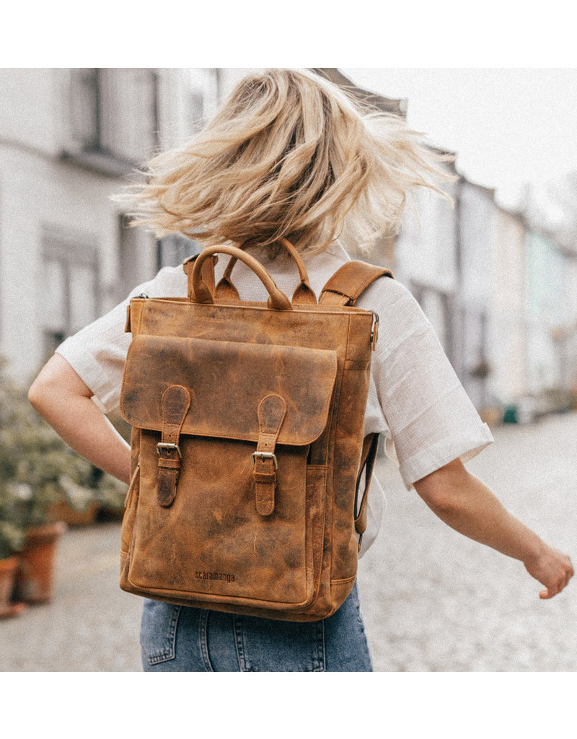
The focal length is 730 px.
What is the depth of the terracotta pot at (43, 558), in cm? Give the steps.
Endpoints: (47, 524), (32, 605)
True size ≈ 35.5 cm
Size in pixels = √((47 - 32)² + (605 - 524)²) = 82 px
Depth = focal length × true size / size in pixels = 730 × 35.5 / 82 = 316.0 cm
